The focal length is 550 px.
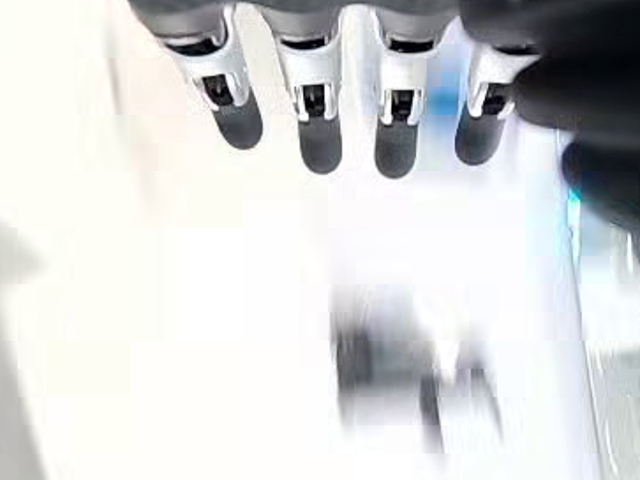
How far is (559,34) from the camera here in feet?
0.19

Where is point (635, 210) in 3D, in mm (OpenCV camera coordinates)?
(38, -3, 64)

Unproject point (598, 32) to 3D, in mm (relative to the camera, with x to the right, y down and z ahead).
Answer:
(29, -22, 55)

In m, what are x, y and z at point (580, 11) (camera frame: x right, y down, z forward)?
(0.027, -0.023, 0.054)

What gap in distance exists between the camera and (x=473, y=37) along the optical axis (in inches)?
2.85

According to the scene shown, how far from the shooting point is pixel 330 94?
147 mm

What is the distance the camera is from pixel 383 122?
17.3 cm

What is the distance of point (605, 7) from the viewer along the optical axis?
0.05 m

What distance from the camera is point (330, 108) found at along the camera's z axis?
149 mm

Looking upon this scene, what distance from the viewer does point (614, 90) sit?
0.06m

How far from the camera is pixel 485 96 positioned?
159 millimetres

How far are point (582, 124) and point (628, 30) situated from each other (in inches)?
0.49

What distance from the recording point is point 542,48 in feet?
0.21
